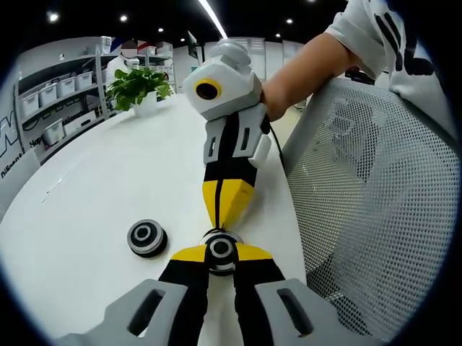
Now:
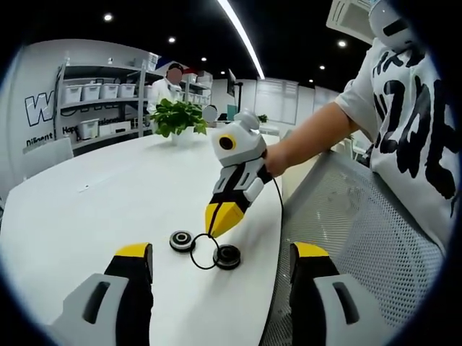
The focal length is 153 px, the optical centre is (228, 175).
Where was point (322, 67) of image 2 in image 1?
[289, 21]
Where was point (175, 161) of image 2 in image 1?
[138, 131]
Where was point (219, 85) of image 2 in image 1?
[180, 52]
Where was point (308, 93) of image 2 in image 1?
[276, 47]
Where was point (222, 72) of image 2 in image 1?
[182, 39]
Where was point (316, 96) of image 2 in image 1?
[285, 50]
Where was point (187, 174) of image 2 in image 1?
[151, 140]
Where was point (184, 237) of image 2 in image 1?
[146, 232]
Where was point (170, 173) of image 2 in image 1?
[131, 145]
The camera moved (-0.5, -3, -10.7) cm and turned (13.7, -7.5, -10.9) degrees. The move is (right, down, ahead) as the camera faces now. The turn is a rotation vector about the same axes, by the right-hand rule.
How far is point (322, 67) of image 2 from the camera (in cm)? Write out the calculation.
Same point in image 1: (289, 21)
Lens distortion: too large to triangulate
Depth ≈ 313.5 cm
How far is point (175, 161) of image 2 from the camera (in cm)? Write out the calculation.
Same point in image 1: (138, 131)
Lens distortion: too large to triangulate
Depth ≈ 65.2 cm
